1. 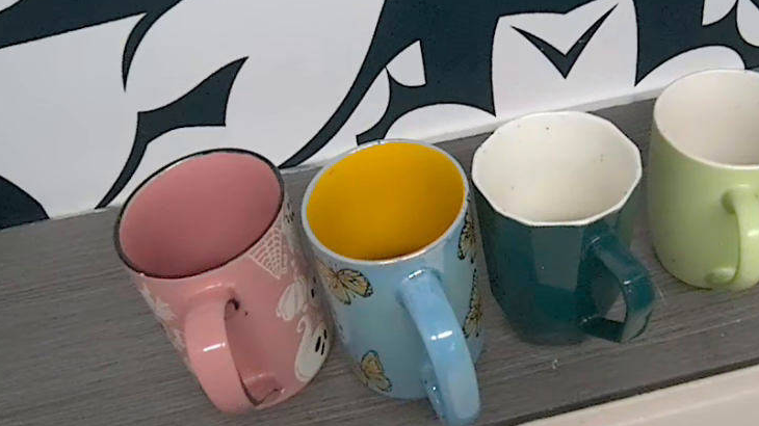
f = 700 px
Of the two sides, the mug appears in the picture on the right.
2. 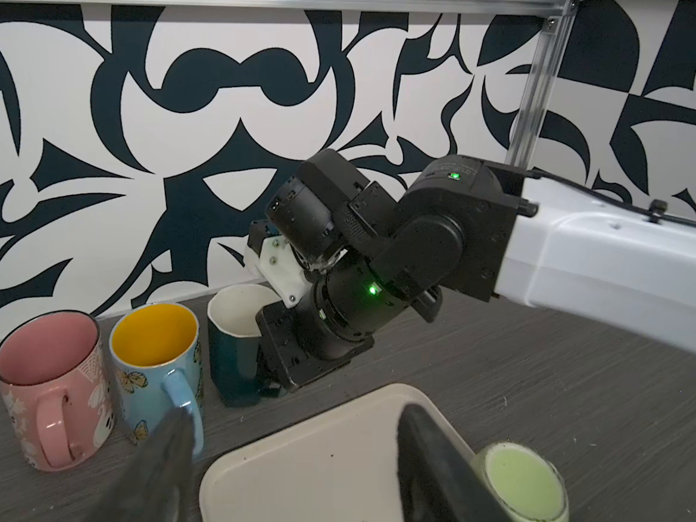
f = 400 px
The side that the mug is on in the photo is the left.
